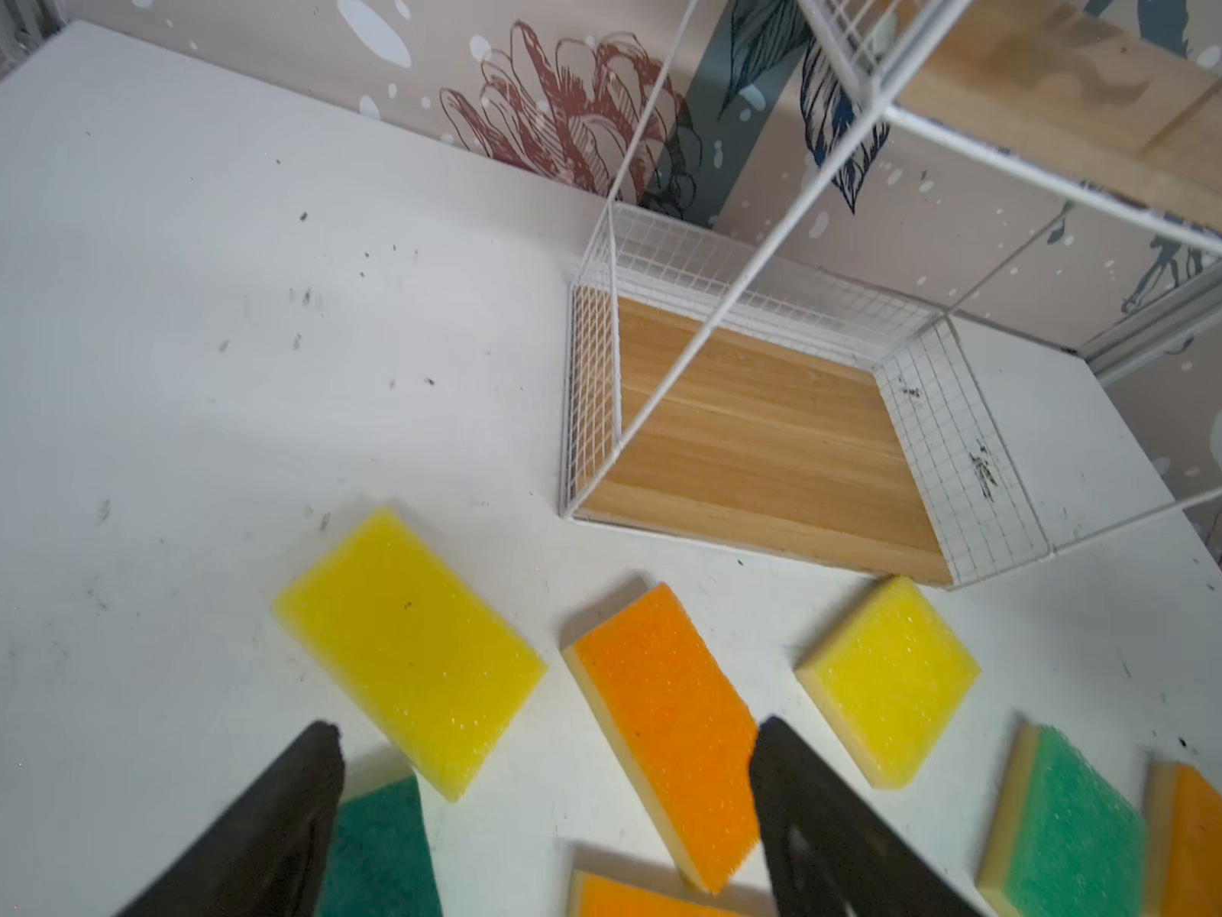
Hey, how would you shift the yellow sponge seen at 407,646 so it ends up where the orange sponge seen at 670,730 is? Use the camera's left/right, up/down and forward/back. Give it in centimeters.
12.7 cm to the right / 4.7 cm down / 2.1 cm forward
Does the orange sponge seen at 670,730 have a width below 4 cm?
No
